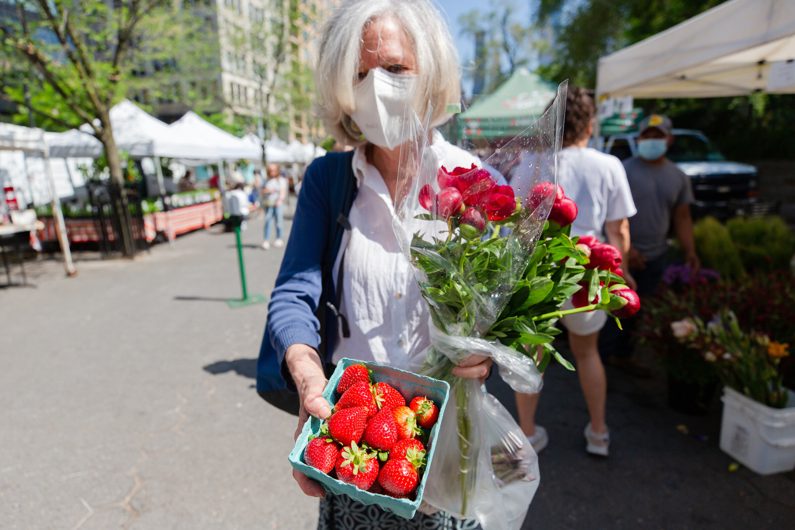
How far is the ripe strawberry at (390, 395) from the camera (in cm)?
102.6
